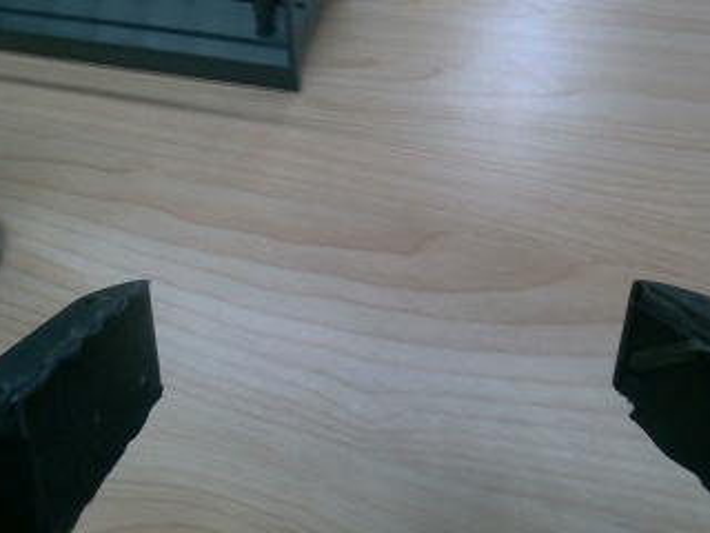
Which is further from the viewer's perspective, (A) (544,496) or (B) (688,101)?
(B) (688,101)

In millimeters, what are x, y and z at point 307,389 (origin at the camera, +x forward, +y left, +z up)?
(153, 15, -39)

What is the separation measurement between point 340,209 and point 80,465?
0.139 metres

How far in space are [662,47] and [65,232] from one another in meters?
0.287

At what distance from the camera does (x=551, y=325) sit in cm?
16.3

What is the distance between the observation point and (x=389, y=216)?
0.619 ft

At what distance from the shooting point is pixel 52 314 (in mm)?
169

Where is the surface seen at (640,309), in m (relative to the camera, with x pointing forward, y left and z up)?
(0.080, -0.047, -0.007)

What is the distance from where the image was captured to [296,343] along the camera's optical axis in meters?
0.162

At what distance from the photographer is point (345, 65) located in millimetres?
238

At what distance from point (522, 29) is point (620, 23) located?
50 millimetres

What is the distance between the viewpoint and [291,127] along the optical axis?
21.6 centimetres

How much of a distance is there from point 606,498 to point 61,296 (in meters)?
0.190

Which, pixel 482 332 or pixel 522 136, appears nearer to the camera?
pixel 482 332

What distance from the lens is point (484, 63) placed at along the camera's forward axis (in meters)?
0.236

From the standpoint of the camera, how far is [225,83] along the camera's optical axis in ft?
0.763

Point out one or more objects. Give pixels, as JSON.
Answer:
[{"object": "wire basket", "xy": [129, 36]}]

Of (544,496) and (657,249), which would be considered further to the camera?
(657,249)
